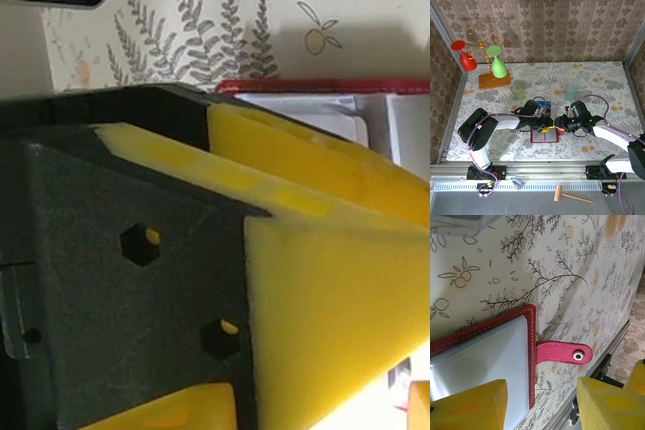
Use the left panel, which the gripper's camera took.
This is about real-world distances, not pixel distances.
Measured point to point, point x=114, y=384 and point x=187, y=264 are 0.024 metres apart.
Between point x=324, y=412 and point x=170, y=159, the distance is 0.046 metres.
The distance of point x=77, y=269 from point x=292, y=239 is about 0.033 metres.
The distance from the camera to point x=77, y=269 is 0.102 metres.
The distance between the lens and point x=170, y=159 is 0.107 metres.
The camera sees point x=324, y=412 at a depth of 0.098 metres.
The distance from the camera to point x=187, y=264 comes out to 0.094 metres.
